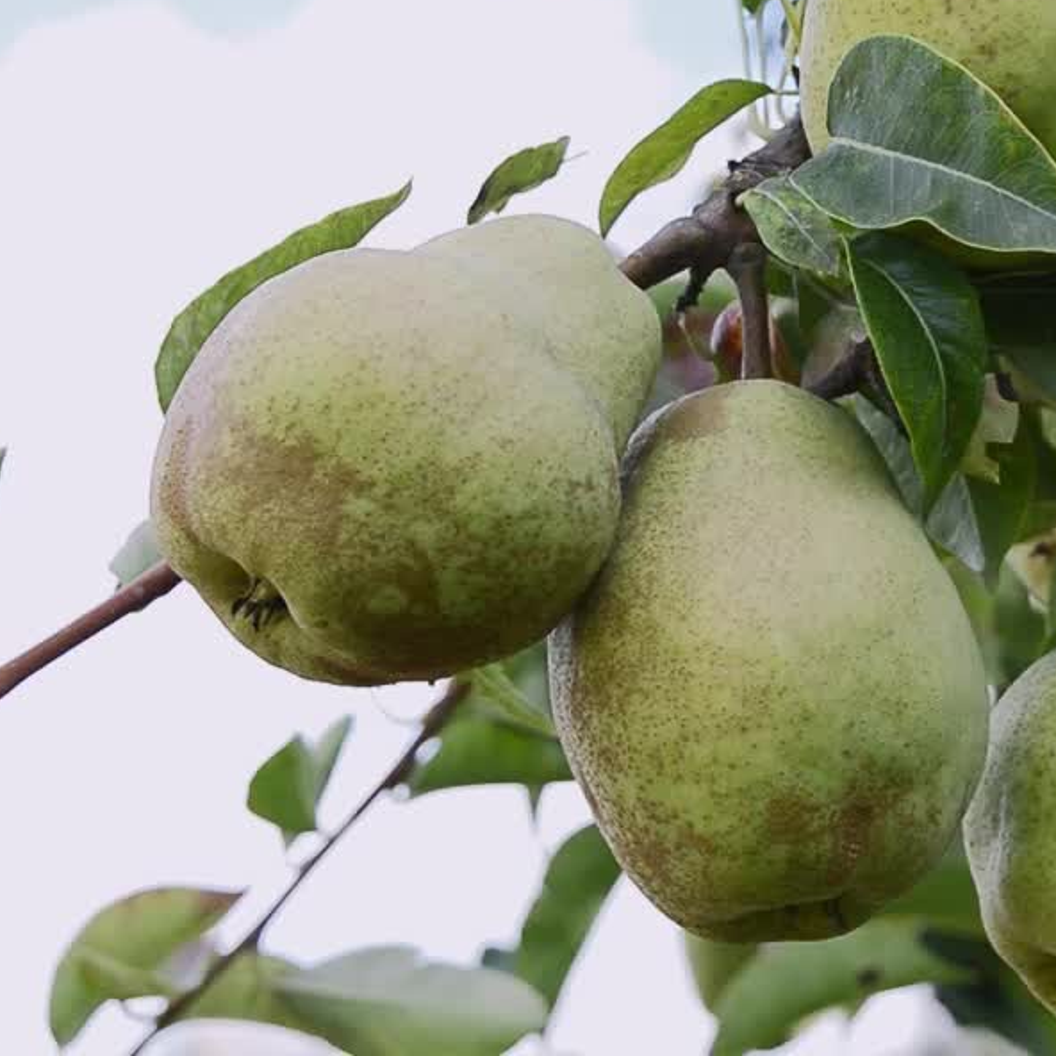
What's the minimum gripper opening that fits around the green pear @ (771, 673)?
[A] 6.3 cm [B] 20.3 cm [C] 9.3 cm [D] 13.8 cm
A

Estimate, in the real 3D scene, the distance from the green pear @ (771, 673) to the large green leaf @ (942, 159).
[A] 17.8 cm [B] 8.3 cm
B

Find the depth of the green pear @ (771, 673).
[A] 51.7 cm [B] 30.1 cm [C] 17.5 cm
A

